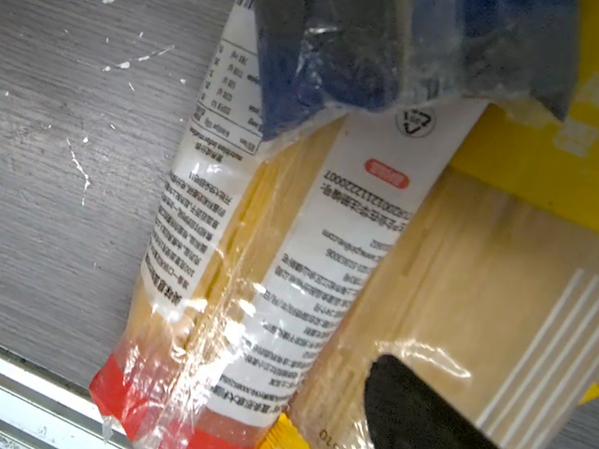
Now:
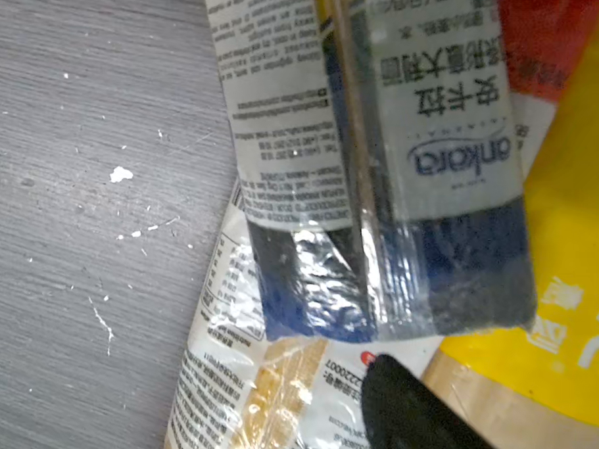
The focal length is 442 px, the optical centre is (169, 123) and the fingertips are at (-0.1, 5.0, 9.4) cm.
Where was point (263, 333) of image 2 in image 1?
[259, 143]
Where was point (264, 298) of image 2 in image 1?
[266, 77]
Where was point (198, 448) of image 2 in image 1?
[173, 271]
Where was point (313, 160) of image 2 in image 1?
out of view
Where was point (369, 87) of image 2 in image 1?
out of view
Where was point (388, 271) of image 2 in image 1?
[418, 12]
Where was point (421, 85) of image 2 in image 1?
out of view
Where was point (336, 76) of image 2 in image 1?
out of view
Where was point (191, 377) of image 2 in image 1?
[172, 201]
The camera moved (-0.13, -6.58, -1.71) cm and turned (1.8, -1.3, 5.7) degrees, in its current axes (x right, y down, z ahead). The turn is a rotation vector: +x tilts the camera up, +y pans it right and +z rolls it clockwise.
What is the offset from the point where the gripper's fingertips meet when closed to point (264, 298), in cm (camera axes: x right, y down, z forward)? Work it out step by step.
Match in image 1: (266, 77)
Lens distortion: small
Corrected for the turn = (266, 77) rotated by (-1.8, 1.3, -5.7) degrees = (272, 81)
Parallax in y = 81 - 298 = -217 px
Pixels from centre = 81 - 123 = -42 px
Depth = (focal length * move down - pixels from centre * move ahead) / parallax = (442 * (-6.58) - (-42) * (-1.71)) / (-217) = (-2908.36 - 71.82) / (-217) = -2980.18 / (-217) = 13.7 cm
Right of the camera: about 3.0 cm
Down from the camera: about 5.1 cm
Offset = (right, down, depth) - fingertips = (3.0, 5.1, 13.7) - (-0.1, 5.0, 9.4) = (3.1, 0.1, 4.3) cm
Between the fingers? no
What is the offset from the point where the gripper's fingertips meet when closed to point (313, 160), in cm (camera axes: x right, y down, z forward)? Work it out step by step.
Match in image 1: out of view, so can't triangulate
Depth by eye: about 12.3 cm
Right of the camera = (x - centre x) * depth / focal length = (313 - 169) * 12.3 / 442 = 4.0 cm
Down from the camera = (y - centre y) * depth / focal length = (160 - 123) * 12.3 / 442 = 1.0 cm
Offset = (right, down, depth) - fingertips = (4.0, 1.0, 12.3) - (-0.1, 5.0, 9.4) = (4.1, -4.0, 2.9) cm
Between the fingers? no
